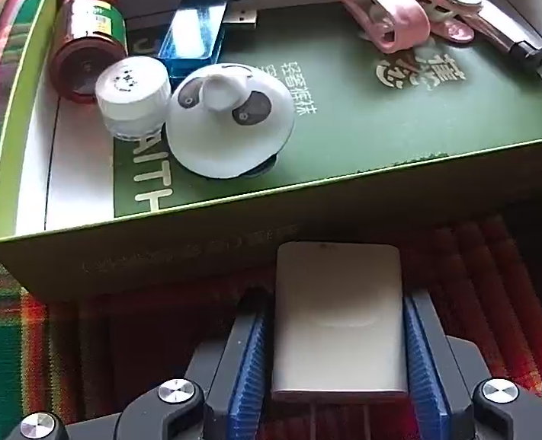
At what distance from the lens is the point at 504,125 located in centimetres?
16.7

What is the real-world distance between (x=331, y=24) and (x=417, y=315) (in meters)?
0.148

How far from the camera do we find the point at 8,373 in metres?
0.120

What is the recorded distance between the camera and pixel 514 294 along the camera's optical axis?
5.12 inches

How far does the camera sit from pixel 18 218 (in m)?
0.122

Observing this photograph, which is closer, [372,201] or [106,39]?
[372,201]

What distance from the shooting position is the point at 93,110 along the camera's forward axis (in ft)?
0.566

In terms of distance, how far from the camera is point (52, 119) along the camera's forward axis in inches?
6.52

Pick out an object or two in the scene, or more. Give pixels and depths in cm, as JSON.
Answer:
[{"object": "white jar", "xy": [133, 96], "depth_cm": 14.9}, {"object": "white round dish", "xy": [230, 121], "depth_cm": 14.4}, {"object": "red bottle", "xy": [84, 29], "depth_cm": 15.3}, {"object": "white plug adapter", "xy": [337, 325], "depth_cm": 11.0}, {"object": "green cardboard box", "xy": [212, 253], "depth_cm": 12.3}, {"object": "blue USB stick", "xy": [196, 29], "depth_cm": 17.6}]

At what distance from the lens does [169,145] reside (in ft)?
0.530

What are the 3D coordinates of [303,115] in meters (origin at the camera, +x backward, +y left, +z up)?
(-0.169, -0.012, 0.038)

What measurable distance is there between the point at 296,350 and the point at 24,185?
3.72 inches

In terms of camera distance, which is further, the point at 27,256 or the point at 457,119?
the point at 457,119

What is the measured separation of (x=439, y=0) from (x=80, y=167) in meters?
0.167

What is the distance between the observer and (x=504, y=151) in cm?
11.5

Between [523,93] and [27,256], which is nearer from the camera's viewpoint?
[27,256]

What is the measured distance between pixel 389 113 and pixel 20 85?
13.4cm

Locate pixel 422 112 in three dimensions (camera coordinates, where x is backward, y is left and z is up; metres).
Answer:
(-0.170, -0.058, 0.041)
